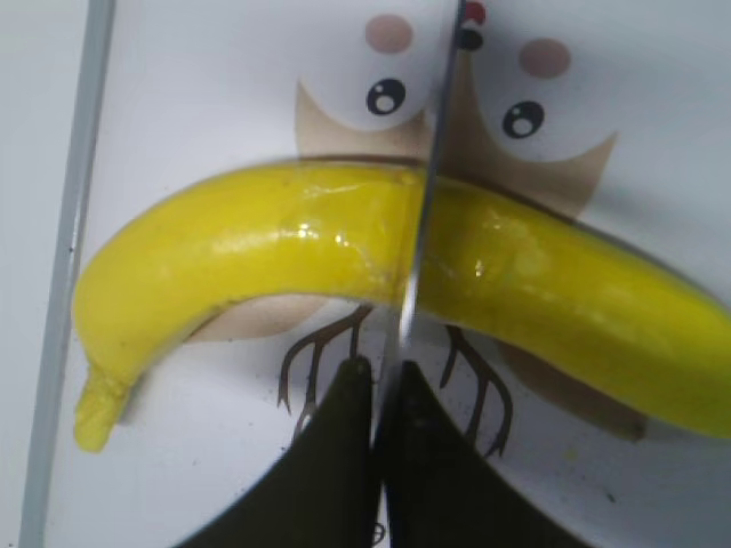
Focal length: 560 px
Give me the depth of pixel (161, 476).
16.5 cm.
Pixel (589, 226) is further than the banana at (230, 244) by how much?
2.3 cm.
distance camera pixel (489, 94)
14.8 cm.
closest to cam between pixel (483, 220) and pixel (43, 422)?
Pixel (483, 220).
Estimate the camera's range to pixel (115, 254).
13.1 cm.
